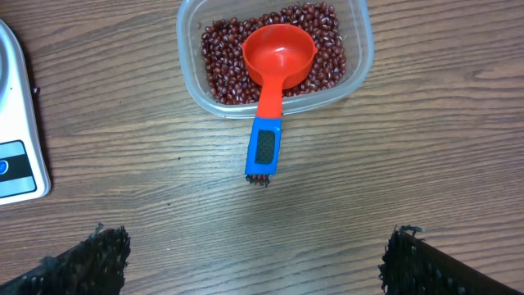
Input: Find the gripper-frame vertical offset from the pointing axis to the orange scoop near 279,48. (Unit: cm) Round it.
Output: 5 cm up
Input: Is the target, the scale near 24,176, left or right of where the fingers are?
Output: Left
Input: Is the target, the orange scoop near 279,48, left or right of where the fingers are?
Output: Right
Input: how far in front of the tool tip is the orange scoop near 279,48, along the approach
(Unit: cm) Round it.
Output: ~21 cm
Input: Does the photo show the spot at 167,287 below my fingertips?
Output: Yes
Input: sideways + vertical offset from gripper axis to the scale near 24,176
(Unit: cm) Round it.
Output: 25 cm left, 7 cm down
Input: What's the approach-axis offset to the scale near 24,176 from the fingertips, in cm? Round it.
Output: ~16 cm
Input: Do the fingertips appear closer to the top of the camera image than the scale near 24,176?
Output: No
